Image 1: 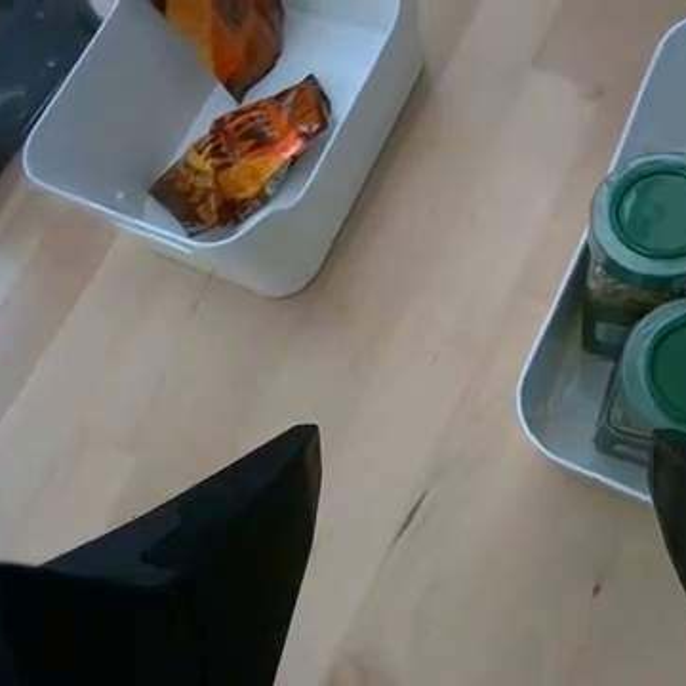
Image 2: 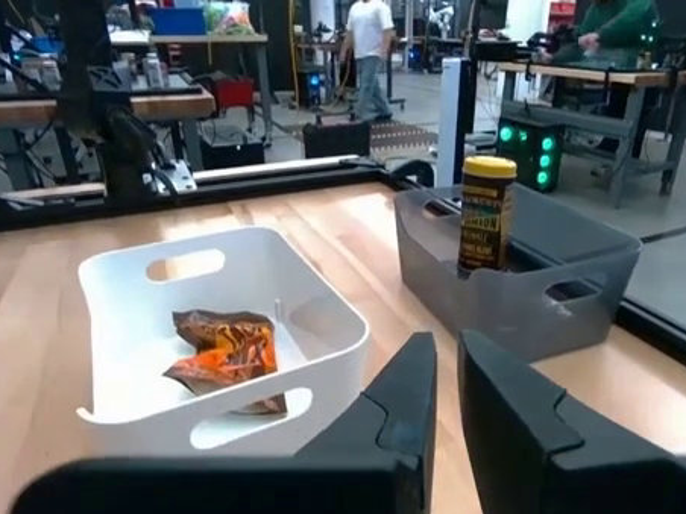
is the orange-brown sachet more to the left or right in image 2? Left.
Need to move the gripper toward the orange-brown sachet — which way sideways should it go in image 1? Left.
